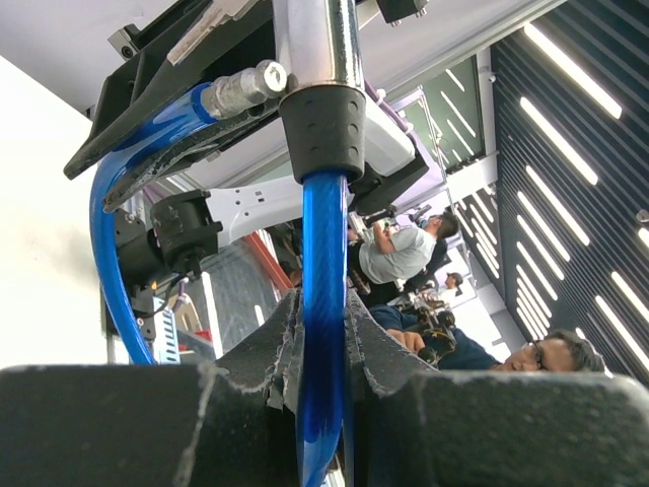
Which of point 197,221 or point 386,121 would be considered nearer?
point 386,121

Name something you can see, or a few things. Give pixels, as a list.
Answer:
- blue cable (322, 294)

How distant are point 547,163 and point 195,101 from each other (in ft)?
13.138

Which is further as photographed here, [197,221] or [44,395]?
[197,221]

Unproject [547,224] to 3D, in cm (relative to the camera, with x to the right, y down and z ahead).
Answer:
(221.0, -22.8, 392.7)

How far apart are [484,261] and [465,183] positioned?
95.6cm

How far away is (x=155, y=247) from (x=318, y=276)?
1.495 feet

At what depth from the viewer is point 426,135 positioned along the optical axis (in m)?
3.716

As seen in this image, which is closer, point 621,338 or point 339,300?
point 339,300

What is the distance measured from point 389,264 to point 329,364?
2.854m

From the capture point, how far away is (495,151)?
4167 mm

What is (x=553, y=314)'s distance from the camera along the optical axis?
4.385 metres

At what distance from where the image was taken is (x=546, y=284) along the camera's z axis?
4.344 metres

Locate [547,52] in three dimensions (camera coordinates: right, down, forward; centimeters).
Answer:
(167.4, -147.2, 296.3)

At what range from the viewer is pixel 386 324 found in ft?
3.658

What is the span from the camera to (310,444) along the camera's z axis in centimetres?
10.5

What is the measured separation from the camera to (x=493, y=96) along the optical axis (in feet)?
12.917

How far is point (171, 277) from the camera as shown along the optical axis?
21.47 inches
